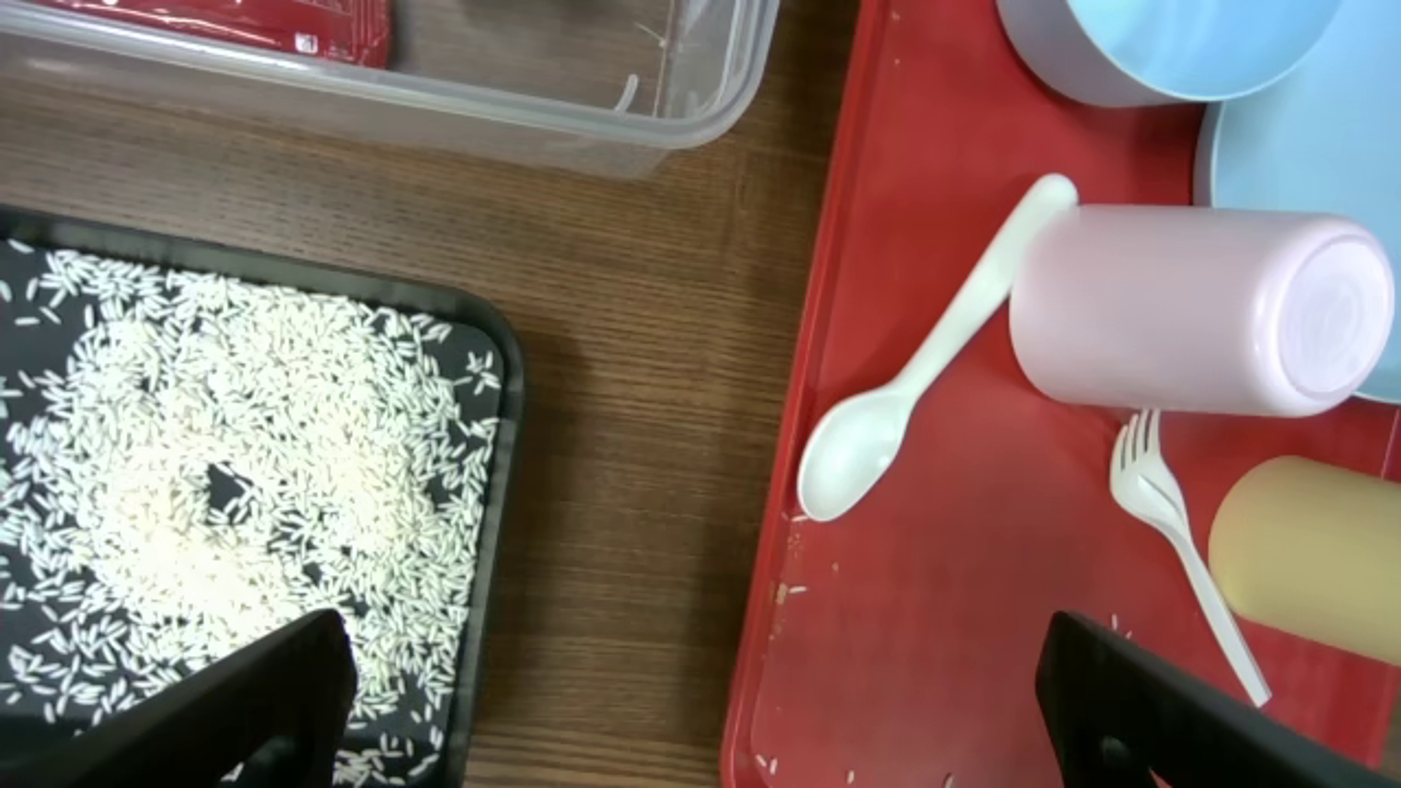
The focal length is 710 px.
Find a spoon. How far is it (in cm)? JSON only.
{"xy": [854, 445], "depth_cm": 26.3}
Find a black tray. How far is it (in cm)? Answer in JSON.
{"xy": [47, 230], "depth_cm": 21.3}
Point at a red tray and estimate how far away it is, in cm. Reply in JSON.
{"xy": [883, 699], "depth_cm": 28.1}
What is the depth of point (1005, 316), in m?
0.27
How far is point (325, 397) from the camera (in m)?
0.23
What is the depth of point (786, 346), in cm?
26.4
